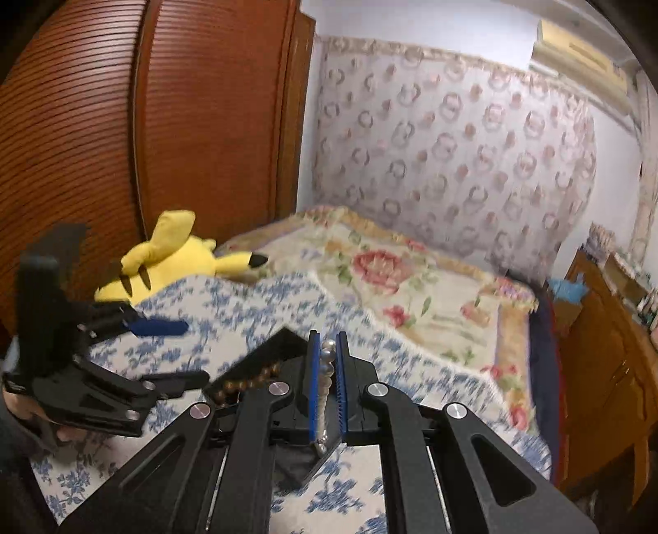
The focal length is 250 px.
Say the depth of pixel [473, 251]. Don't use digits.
One thousand seven hundred fifty-five millimetres

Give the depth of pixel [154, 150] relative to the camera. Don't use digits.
Six hundred twenty millimetres

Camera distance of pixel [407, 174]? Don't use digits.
One thousand seven hundred sixty-one millimetres

